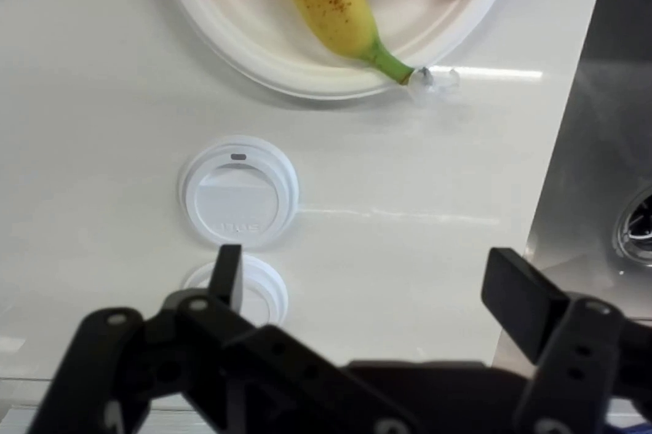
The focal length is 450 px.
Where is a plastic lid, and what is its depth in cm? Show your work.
Position in the image: (238, 179)
Opposite edges: (194, 227), (287, 158)
Apparent span = √((287 − 194)² + (227 − 158)²) = 116 px
Actual span ≈ 8.8 cm
Depth = focal length × actual span ÷ apparent span = 450 × 8.8 ÷ 116 = 34.1 cm
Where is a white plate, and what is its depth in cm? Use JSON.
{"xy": [254, 29], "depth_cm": 29.5}
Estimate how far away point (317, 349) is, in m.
0.40
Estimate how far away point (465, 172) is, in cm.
33.9
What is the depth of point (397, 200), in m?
0.35
